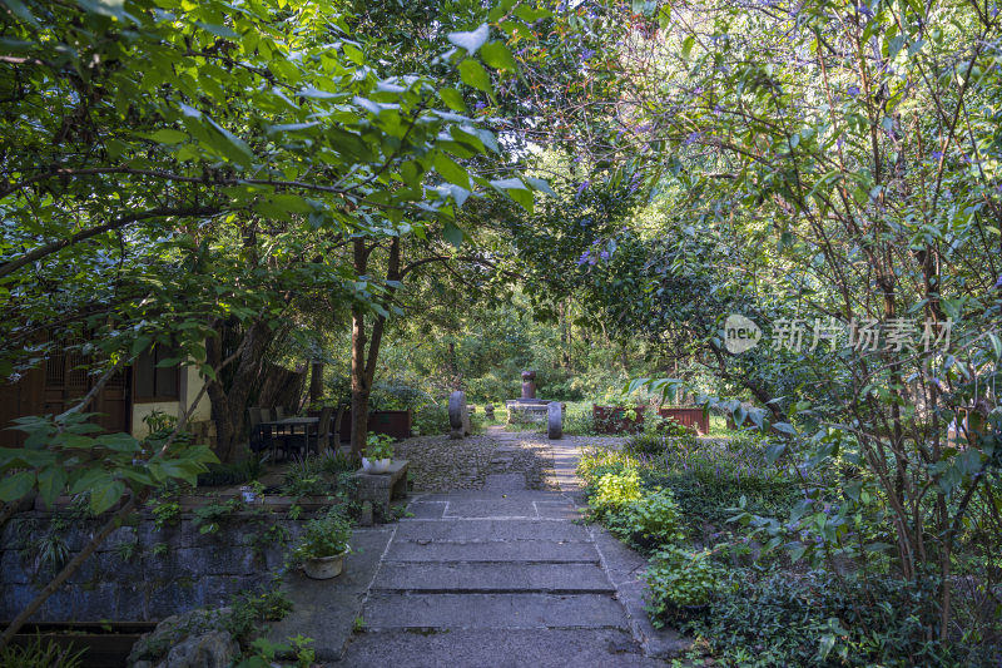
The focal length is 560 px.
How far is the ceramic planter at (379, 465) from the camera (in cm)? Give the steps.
Edge pixels: (361, 461), (392, 463)
True span ≈ 32.2 cm
Span in the image = sqrt((392 - 361)^2 + (463 - 461)^2) = 31 px
Depth = focal length * true span / span in the image = 560 * 32.2 / 31 = 581.7 cm
